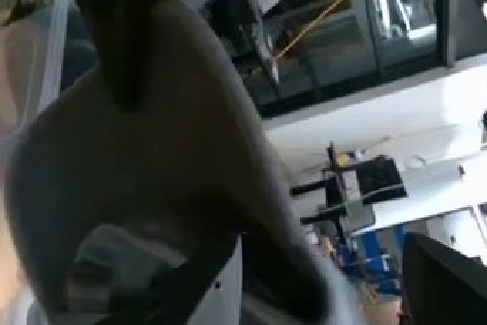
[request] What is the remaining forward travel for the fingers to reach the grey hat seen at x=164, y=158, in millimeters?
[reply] 95mm.
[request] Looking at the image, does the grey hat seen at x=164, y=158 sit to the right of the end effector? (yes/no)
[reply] No.
